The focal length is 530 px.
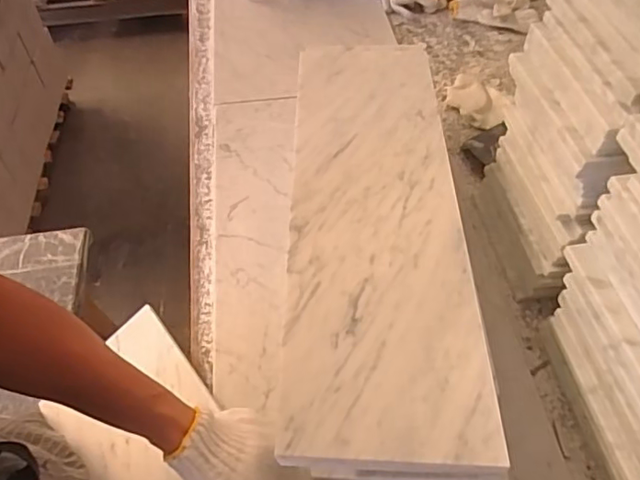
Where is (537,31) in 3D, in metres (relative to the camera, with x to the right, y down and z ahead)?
(0.195, -0.190, 0.483)

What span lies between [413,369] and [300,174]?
0.671ft

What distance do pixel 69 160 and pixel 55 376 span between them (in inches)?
64.85

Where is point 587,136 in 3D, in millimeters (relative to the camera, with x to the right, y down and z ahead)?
(214, -85, 439)

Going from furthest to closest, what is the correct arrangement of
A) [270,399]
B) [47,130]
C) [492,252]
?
[47,130] → [492,252] → [270,399]

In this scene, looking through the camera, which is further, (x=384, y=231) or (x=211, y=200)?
(x=211, y=200)

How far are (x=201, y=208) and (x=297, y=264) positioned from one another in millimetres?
259

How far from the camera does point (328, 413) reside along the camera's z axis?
37.4 cm

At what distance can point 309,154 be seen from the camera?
512mm

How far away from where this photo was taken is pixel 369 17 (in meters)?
0.88

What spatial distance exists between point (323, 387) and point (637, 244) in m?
0.23

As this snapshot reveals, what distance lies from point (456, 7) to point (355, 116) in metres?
0.48

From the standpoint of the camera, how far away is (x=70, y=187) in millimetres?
1762

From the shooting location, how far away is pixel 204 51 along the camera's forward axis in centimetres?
86.2

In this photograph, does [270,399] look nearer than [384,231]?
No

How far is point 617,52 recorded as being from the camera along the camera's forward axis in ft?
1.27

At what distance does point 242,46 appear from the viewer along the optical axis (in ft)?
2.80

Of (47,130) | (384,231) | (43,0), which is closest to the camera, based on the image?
(384,231)

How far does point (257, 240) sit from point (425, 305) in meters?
0.25

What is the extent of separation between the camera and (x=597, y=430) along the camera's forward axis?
47.2 cm

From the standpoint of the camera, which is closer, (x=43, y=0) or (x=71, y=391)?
(x=71, y=391)

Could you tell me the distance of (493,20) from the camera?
0.87m

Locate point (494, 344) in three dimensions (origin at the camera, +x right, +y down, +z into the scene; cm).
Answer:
(16.4, 9.8, 52.8)
